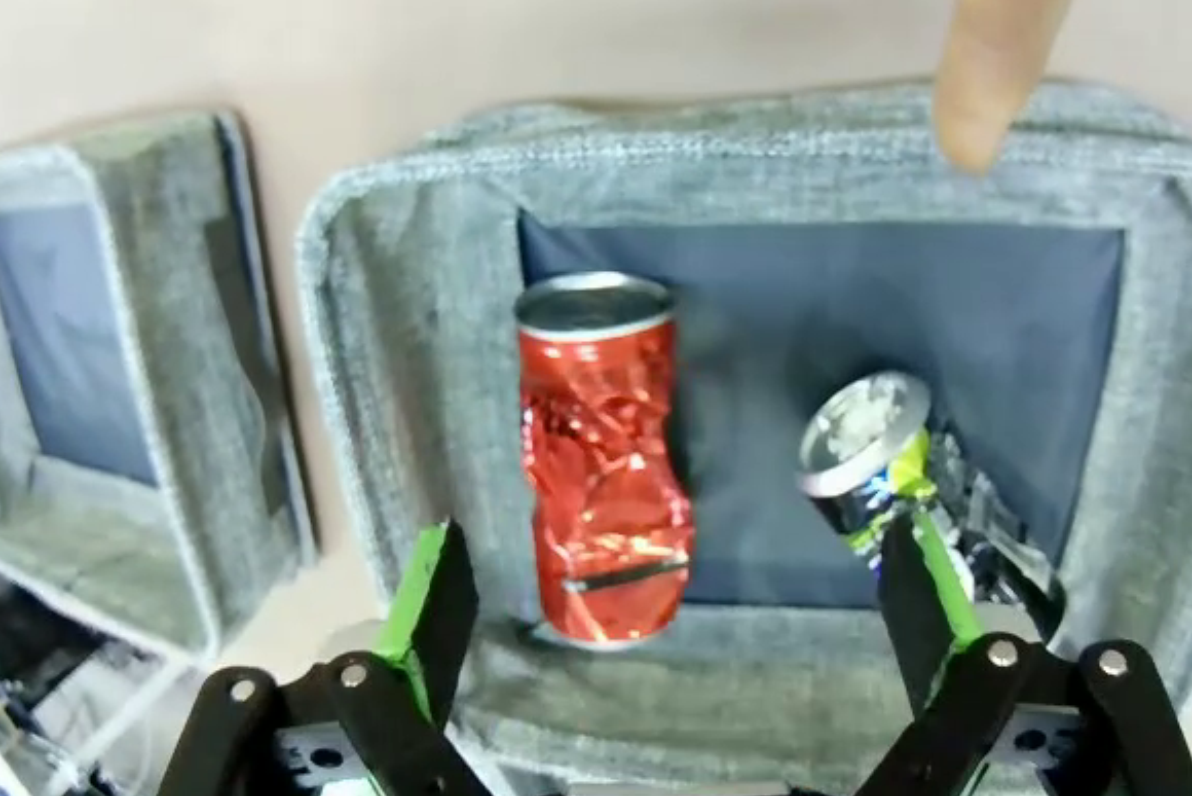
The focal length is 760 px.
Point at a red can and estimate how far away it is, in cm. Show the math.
Location: (611, 525)
Opposite edges: (587, 275), (623, 643)
Apparent span = √((623 − 587)² + (643 − 275)²) = 370 px
True span ≈ 13.0 cm
Distance from the camera = focal length × true span / apparent span = 760 × 13.0 / 370 = 26.7 cm
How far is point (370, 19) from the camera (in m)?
0.250
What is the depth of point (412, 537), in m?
0.245
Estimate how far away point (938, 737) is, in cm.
8.0
